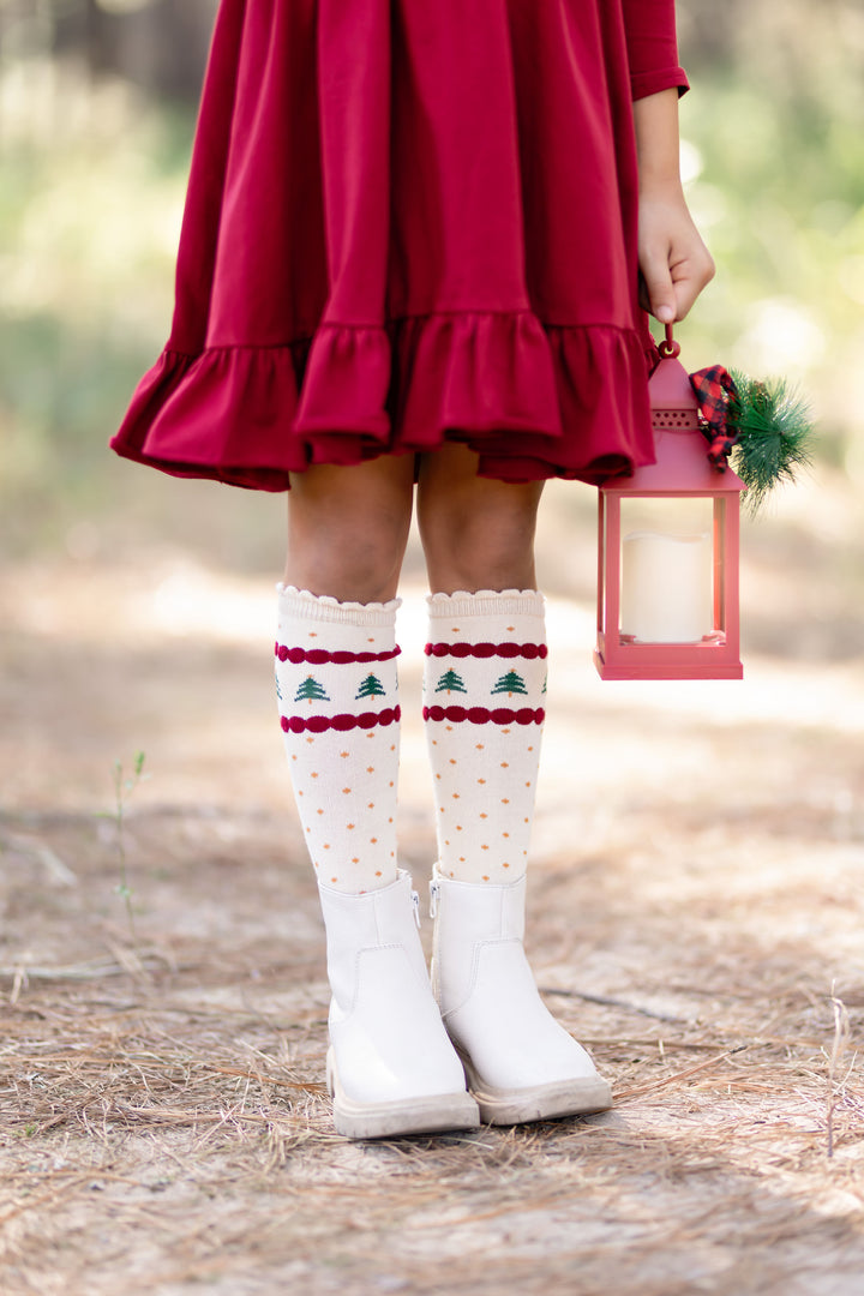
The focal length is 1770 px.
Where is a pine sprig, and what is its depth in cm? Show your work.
Pixel: (768, 435)
Edges: (754, 513), (771, 378)
Apparent size = sqrt((771 - 754)**2 + (513 - 378)**2) = 136 px
True size ~ 7.5 cm
Depth = focal length * true size / apparent size = 1770 * 7.5 / 136 = 97.6 cm
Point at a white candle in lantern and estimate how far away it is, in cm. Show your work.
Pixel: (666, 587)
Edges: (663, 533), (669, 643)
Apparent size = sqrt((669 - 663)**2 + (643 - 533)**2) = 110 px
True size ~ 6.4 cm
Depth = focal length * true size / apparent size = 1770 * 6.4 / 110 = 103.0 cm
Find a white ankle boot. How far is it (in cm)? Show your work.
Pixel: (387, 1020)
Edges: (363, 893), (407, 1132)
Apparent size = sqrt((407 - 363)**2 + (1132 - 893)**2) = 243 px
True size ~ 13.0 cm
Depth = focal length * true size / apparent size = 1770 * 13.0 / 243 = 94.7 cm
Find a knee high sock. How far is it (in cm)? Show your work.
Pixel: (341, 733)
Edges: (328, 599), (359, 892)
Apparent size = sqrt((359 - 328)**2 + (892 - 599)**2) = 295 px
True size ~ 16.0 cm
Depth = focal length * true size / apparent size = 1770 * 16.0 / 295 = 96.0 cm
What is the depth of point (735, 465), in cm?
100.9
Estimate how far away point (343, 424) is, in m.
0.86
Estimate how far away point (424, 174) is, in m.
0.91
